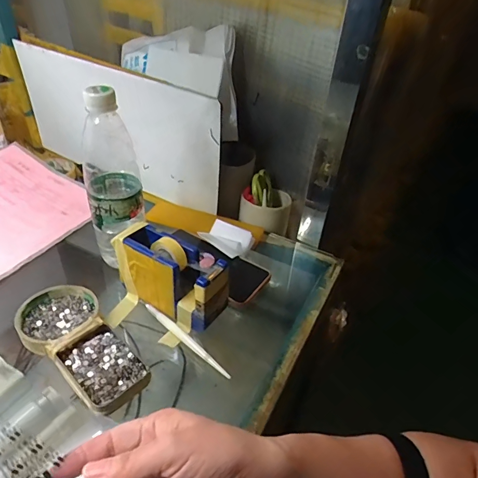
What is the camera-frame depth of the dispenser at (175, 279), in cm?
43.2
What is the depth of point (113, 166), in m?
0.43
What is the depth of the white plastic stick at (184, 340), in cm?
41.8
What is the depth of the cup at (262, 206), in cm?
61.9
